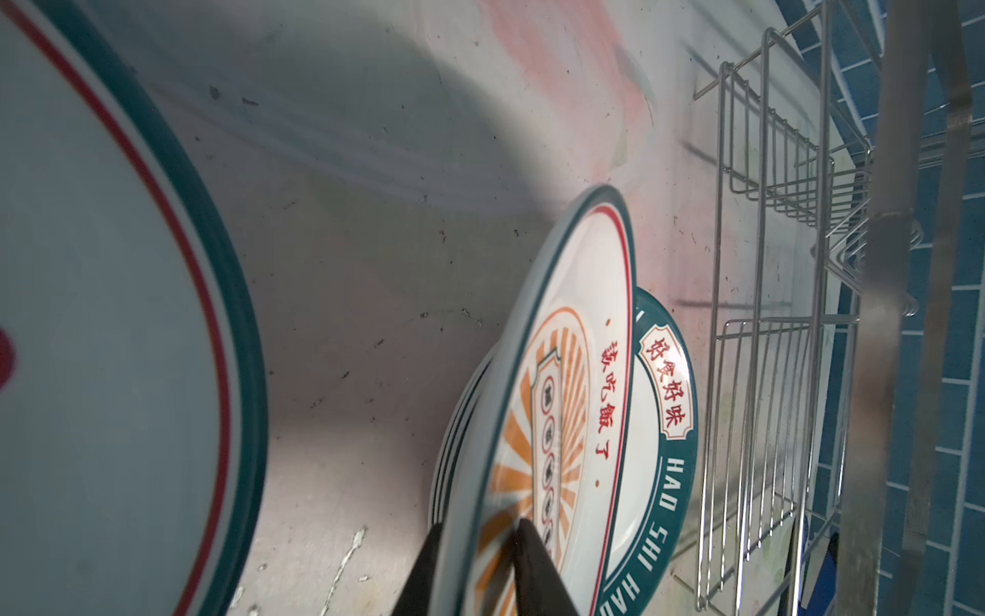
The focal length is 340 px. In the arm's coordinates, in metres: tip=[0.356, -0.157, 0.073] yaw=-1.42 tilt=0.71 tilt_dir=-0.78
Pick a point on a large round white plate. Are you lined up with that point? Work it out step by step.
Large round white plate: pixel (155, 355)
Where the gripper would land, going straight down: (476, 537)
Offset right in the image ≈ -0.065 m
Offset up in the image ≈ 0.049 m
Image right, in the arm's axes = (cos(yaw), sin(yaw)) = (cos(-1.42), sin(-1.42)) = (0.150, -0.989)
Image up, in the arm's axes = (-sin(yaw), cos(yaw)) = (0.989, 0.150)
Move = offset right × image right + offset up × image up = -0.065 × (0.150, -0.989) + 0.049 × (0.989, 0.150) = (0.039, 0.072) m
Target = tip + move = (0.356, -0.157) + (0.039, 0.072) = (0.395, -0.085) m
Distance to move = √(0.039² + 0.072²) = 0.082 m
Lined up (within 0.02 m)? 0.082 ≥ 0.02, so no
